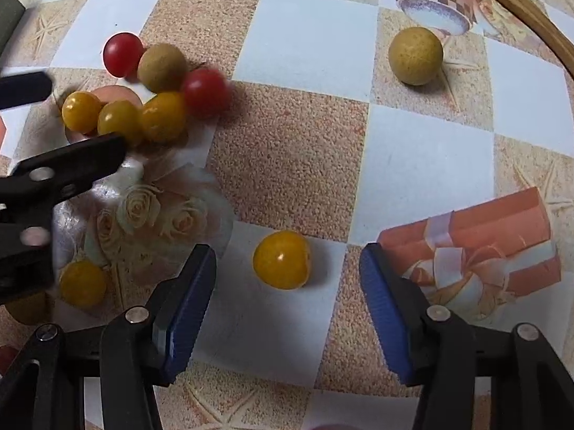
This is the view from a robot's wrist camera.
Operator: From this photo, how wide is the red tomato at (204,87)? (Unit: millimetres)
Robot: It measures about 20 millimetres.
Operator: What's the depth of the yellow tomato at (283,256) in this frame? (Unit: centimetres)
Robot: About 10.9 centimetres from the camera.
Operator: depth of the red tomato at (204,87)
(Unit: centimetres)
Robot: Around 13.0 centimetres.
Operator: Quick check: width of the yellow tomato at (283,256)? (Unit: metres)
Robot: 0.021 metres, roughly.
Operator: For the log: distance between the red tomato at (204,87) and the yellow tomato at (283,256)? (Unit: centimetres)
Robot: Approximately 7.6 centimetres.
